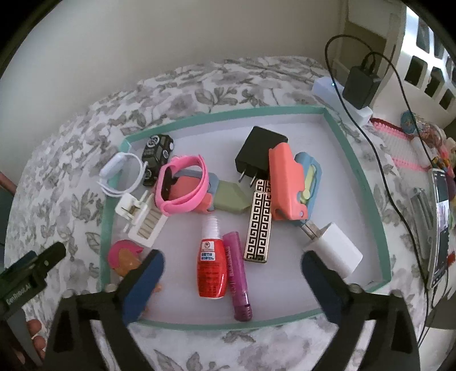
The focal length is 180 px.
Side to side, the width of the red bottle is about 25 mm.
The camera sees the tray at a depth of 161 mm.
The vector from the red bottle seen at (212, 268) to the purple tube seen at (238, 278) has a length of 23 mm.
